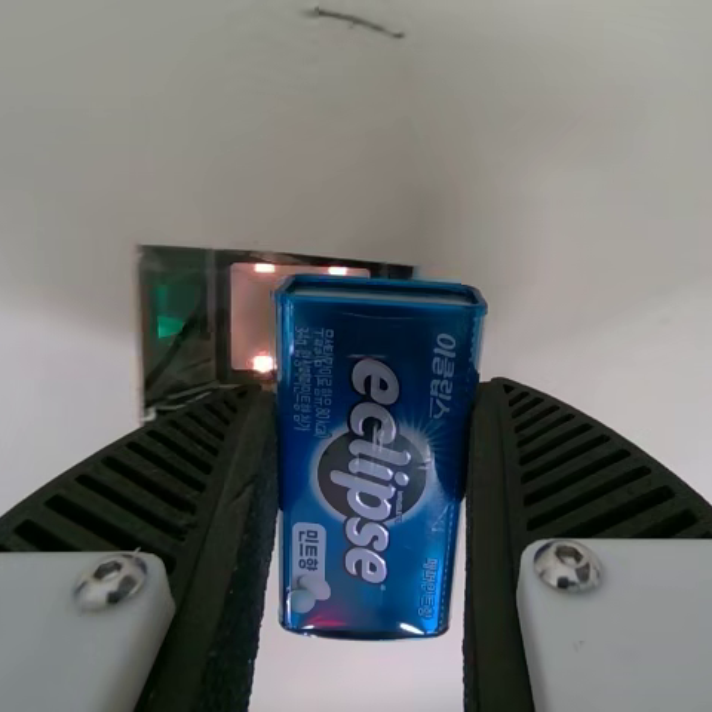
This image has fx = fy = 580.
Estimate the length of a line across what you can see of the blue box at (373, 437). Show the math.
Physical span ≈ 7.8 cm
Edge pixels: (363, 639), (382, 280)
Apparent span = √((382 - 363)² + (639 - 280)²) = 360 px
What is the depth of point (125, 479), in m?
0.09
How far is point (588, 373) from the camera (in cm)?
15.9
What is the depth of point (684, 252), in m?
0.15
